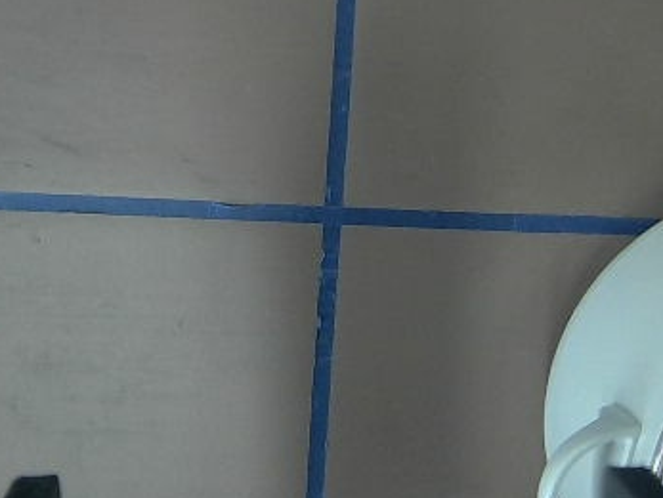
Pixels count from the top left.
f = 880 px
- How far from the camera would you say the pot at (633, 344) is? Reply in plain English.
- Looks like 41.8 cm.
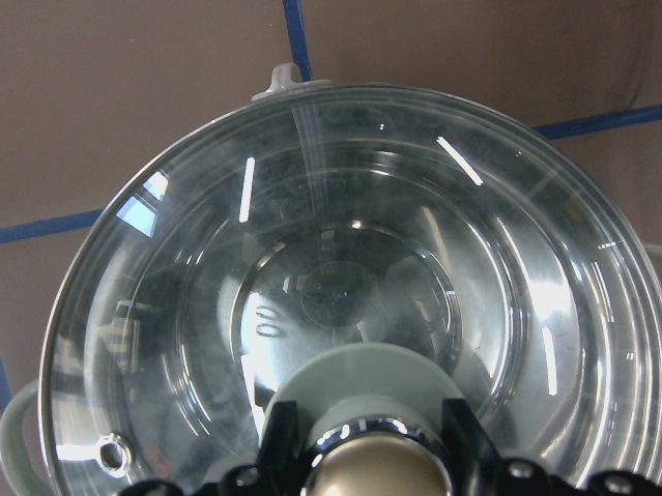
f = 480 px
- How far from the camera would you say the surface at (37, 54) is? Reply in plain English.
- Looks like 29.6 cm.
